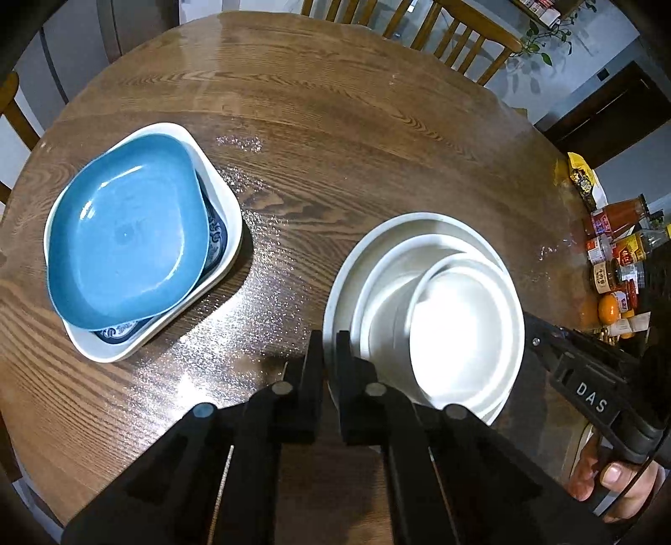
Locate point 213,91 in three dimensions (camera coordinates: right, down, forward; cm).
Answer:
(-12.3, -18.2, 18.6)

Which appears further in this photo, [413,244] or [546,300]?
[546,300]

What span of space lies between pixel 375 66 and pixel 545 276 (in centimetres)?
35.6

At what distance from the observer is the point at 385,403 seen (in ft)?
0.233

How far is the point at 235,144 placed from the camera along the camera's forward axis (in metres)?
0.178

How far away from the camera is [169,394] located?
0.407 ft

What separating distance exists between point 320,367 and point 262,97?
0.238 meters

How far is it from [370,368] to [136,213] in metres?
0.170

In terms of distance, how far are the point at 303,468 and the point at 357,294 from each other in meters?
0.125

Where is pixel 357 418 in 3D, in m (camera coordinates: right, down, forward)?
(0.006, 0.045, 0.070)

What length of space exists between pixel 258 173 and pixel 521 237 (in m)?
0.290

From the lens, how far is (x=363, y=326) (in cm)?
12.2

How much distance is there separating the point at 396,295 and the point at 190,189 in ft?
0.437

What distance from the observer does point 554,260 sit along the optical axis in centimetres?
26.6

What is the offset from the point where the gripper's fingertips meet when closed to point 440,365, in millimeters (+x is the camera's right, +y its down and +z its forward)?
(60, 18, 2)

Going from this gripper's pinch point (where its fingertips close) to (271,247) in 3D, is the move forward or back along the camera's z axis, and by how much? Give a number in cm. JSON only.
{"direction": "forward", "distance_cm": 3.5}

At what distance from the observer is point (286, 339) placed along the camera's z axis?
0.506 ft

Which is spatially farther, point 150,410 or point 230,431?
point 150,410

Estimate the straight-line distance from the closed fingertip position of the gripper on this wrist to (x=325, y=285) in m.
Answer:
0.048

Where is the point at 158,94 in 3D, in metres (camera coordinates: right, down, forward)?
(-0.186, -0.188, 0.169)

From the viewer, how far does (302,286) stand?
16.5 centimetres

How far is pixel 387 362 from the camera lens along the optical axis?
0.375ft

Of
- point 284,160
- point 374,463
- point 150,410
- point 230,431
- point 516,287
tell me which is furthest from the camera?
point 516,287

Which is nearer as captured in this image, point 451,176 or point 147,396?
point 147,396

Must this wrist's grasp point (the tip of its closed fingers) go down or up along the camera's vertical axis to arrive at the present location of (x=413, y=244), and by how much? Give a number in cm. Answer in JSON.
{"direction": "up", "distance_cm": 5.0}

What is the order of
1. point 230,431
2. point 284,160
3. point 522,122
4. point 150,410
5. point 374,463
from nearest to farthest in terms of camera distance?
point 230,431
point 150,410
point 374,463
point 284,160
point 522,122

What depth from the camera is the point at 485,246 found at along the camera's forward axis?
0.460ft
